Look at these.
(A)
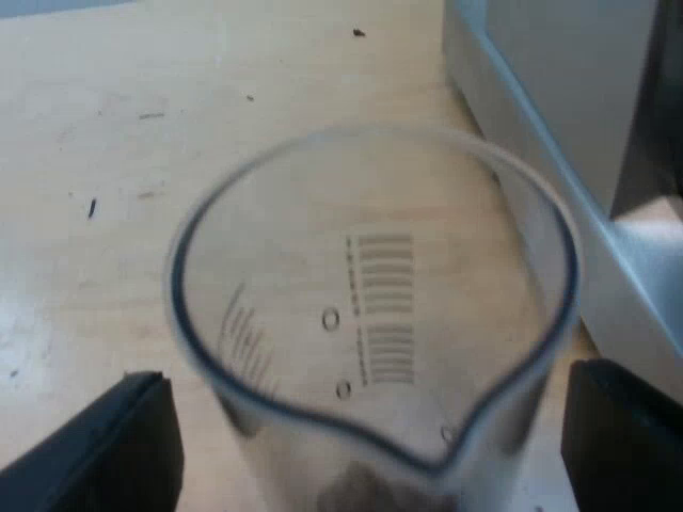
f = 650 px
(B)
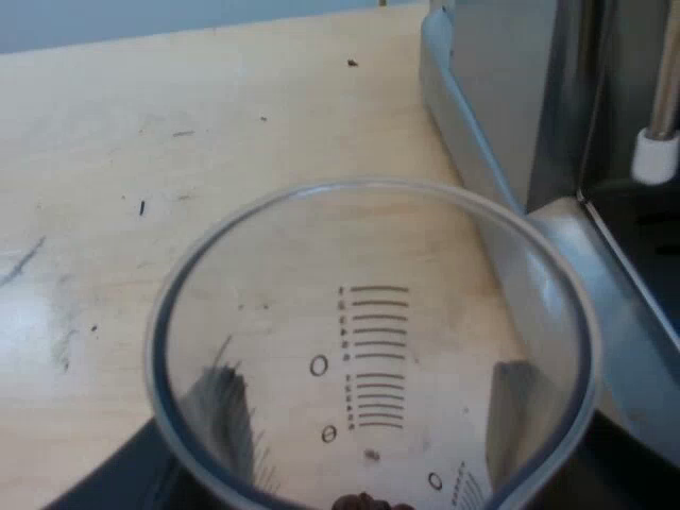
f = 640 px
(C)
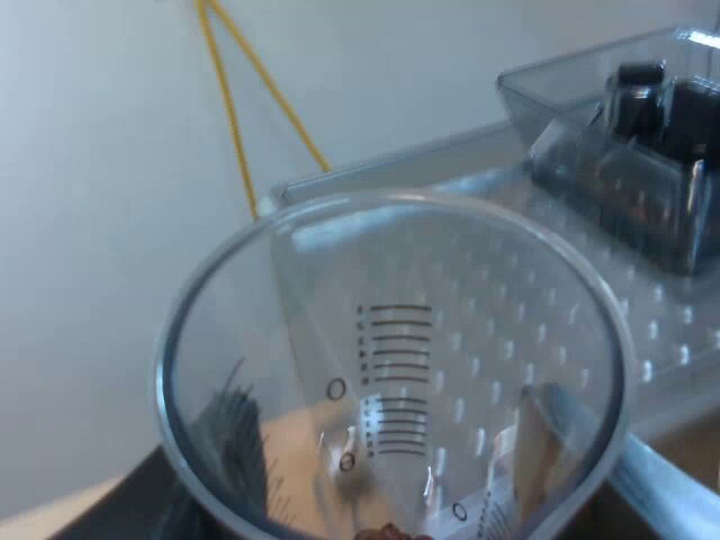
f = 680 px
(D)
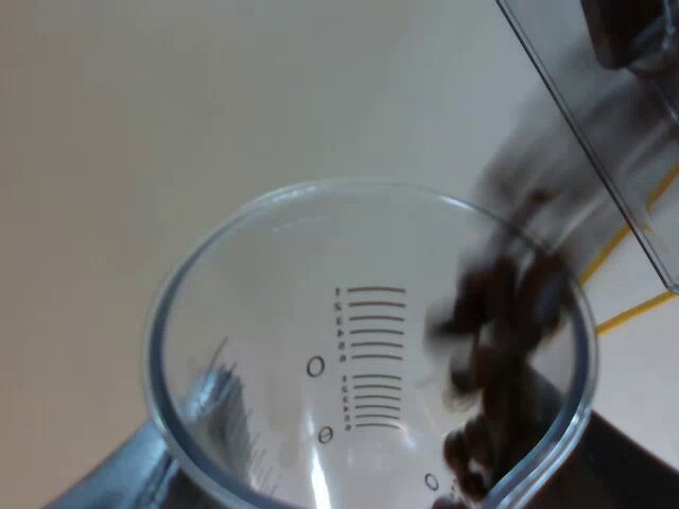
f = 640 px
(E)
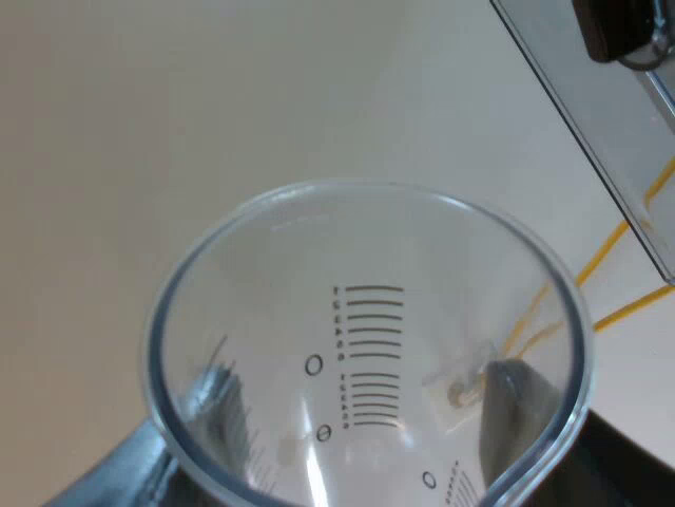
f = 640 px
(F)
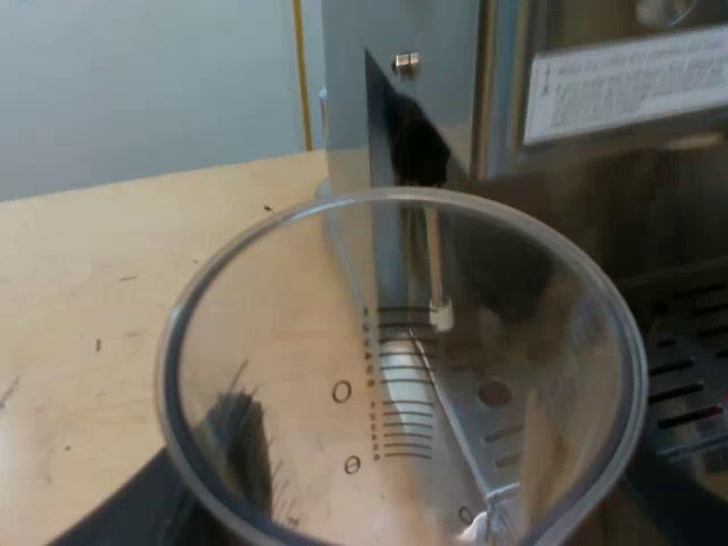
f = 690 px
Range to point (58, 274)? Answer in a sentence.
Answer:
I'd estimate 0.520 m.
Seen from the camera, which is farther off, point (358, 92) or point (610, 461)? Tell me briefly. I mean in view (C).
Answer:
Probably point (358, 92).
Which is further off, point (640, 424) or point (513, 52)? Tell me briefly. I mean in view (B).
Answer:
Looks like point (513, 52).
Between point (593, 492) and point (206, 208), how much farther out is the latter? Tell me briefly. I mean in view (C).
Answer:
by 0.978 m
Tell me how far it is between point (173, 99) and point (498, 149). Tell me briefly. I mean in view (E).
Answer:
About 0.425 m.
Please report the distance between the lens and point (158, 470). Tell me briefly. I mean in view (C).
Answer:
Looks like 0.088 m.
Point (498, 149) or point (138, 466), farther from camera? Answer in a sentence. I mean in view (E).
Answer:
Point (498, 149) is deeper.
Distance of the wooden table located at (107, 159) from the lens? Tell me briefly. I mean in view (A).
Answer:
About 0.296 m from the camera.
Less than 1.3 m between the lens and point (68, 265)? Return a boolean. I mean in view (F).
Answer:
true
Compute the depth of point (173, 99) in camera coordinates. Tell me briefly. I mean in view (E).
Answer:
Maybe 0.666 m.
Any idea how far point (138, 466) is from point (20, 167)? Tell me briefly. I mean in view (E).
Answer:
Best guess: 0.606 m.
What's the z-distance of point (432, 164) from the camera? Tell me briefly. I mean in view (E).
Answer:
Estimated at 0.856 m.
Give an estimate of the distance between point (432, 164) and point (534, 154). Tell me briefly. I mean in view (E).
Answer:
Looks like 0.132 m.
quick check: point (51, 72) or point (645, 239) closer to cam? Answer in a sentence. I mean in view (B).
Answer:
Point (645, 239) is in front.
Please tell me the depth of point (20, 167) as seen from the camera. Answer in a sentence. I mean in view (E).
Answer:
I'd estimate 0.606 m.
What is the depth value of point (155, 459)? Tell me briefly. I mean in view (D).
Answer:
Roughly 0.083 m.
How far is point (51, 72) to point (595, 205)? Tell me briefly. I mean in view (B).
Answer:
approx 0.385 m
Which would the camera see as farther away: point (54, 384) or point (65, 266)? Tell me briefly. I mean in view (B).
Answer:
Point (65, 266), I'd say.
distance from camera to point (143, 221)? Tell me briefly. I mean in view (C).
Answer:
1.033 m.
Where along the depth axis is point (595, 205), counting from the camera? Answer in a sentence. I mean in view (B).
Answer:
I'd say 0.238 m.
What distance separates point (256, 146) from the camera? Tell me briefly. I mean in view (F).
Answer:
Roughly 1.136 m.
